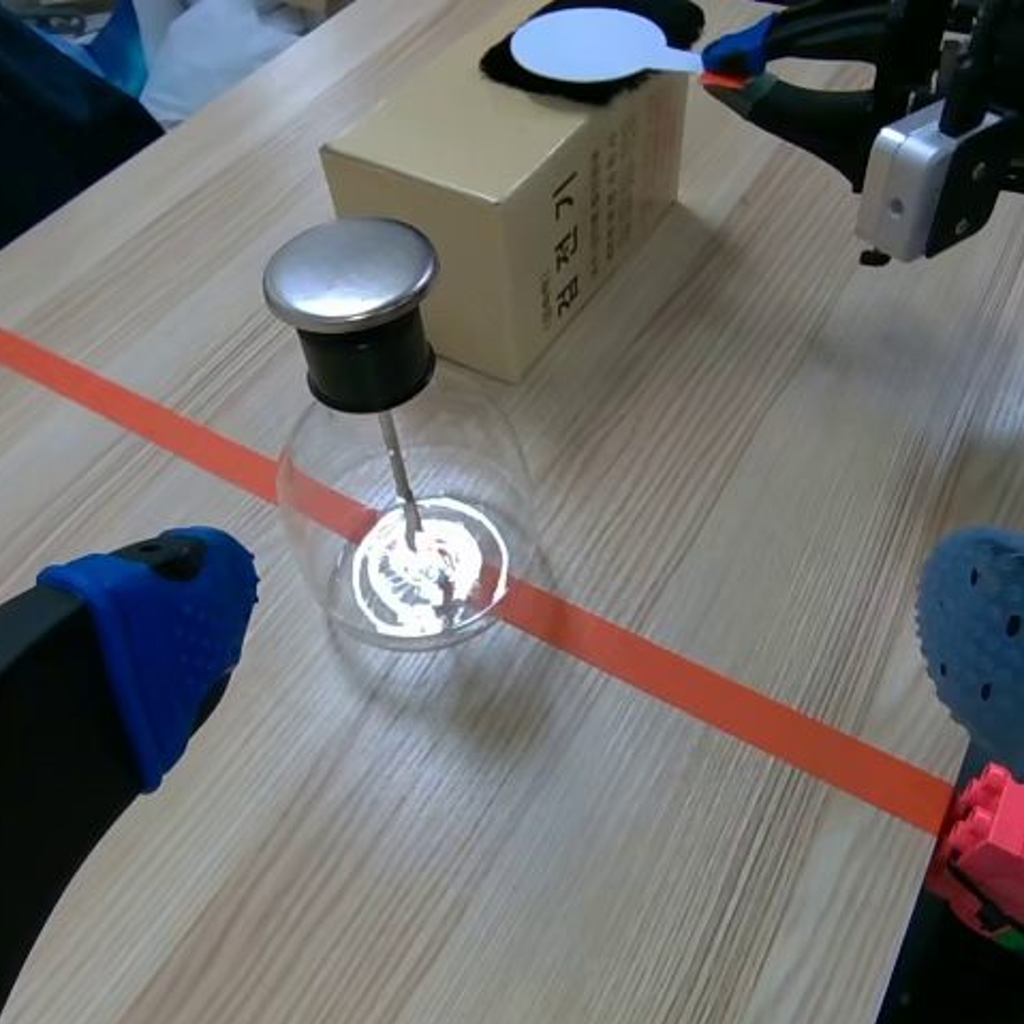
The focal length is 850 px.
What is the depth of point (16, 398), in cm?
44.0
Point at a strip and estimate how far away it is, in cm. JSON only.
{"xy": [836, 757], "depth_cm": 29.7}
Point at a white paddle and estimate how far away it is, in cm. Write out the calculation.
Pixel: (580, 43)
Edge pixels: (512, 45), (668, 45)
Apparent size = 668 - 512 = 156 px
True size ~ 7.0 cm
Depth = focal length * true size / apparent size = 850 * 7.0 / 156 = 38.1 cm
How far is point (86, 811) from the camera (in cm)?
8.4
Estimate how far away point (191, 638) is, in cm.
9.7
